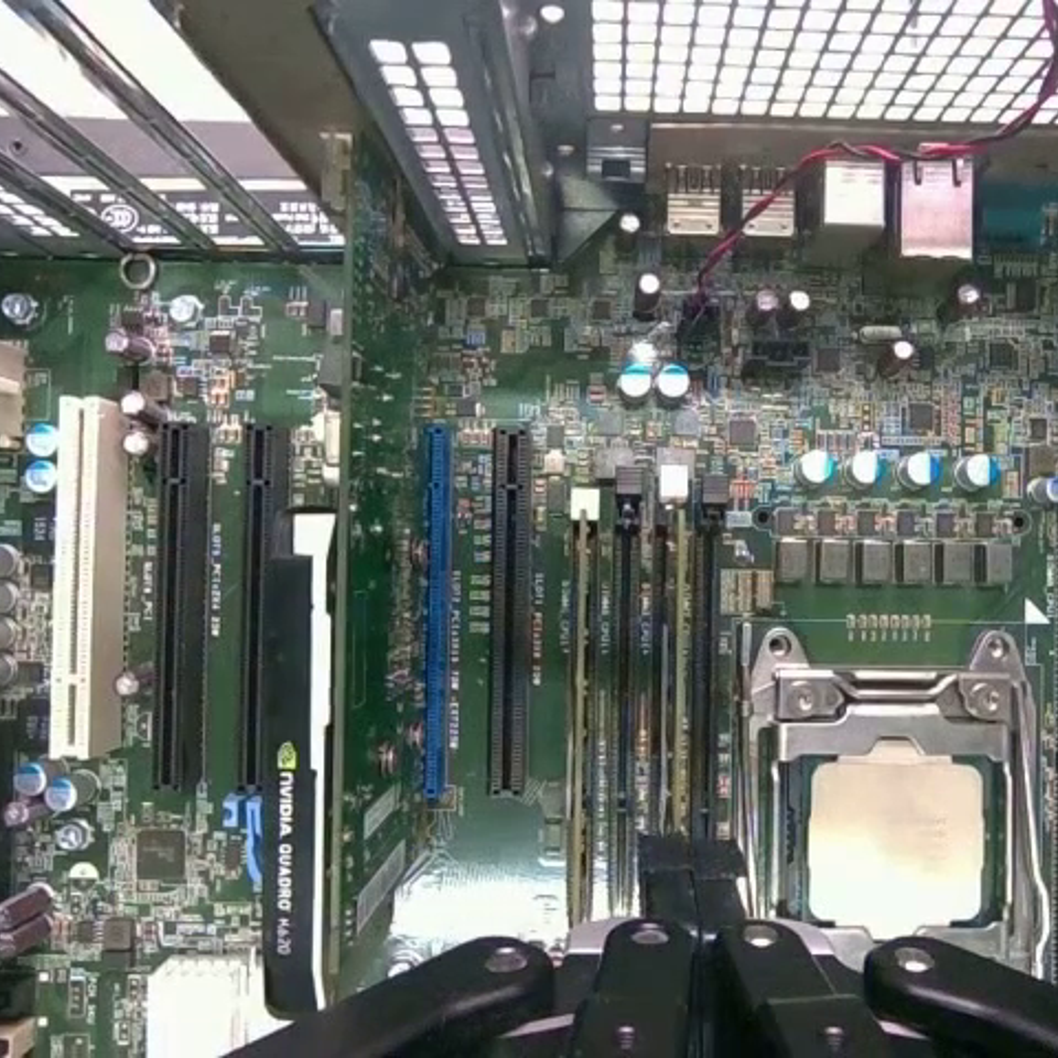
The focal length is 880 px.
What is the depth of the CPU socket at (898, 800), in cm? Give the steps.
Actual size: about 7.5 cm
Edges: (737, 797), (1037, 803)
Apparent size = sqrt((1037 - 737)^2 + (803 - 797)^2) = 300 px
Depth = focal length * actual size / apparent size = 880 * 7.5 / 300 = 22.0 cm
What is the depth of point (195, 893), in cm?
21.7
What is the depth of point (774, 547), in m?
0.22
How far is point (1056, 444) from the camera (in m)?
0.22
